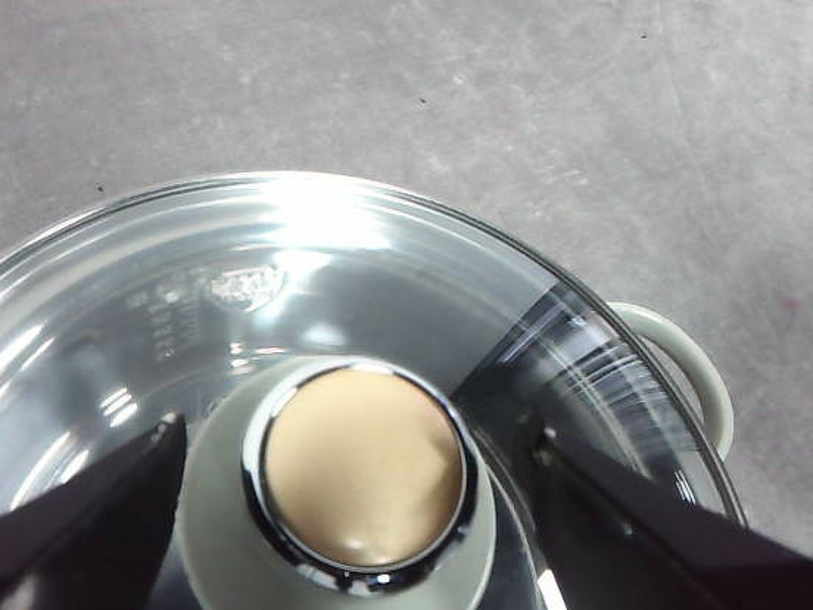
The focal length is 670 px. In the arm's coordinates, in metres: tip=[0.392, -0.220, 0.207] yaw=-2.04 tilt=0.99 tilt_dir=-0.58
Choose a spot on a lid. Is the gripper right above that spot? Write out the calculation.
Lid: at (127, 317)
Spot straight below the gripper: (352, 435)
Offset right in the picture: about -0.062 m
Offset up in the picture: about 0.065 m
Picture right, in the arm's axes = (cos(yaw), sin(yaw)) = (cos(-2.04), sin(-2.04)) = (-0.452, -0.892)
Picture up, in the arm's axes = (-sin(yaw), cos(yaw)) = (0.892, -0.452)
Move = offset right * picture right + offset up * picture up = -0.062 * (-0.452, -0.892) + 0.065 * (0.892, -0.452) = (0.086, 0.026) m
Target = tip + move = (0.392, -0.220) + (0.086, 0.026) = (0.478, -0.194) m
Distance to move = sqrt(0.086^2 + 0.026^2) = 0.090 m
Lined up (within 0.02 m)? 0.090 >= 0.02, so no
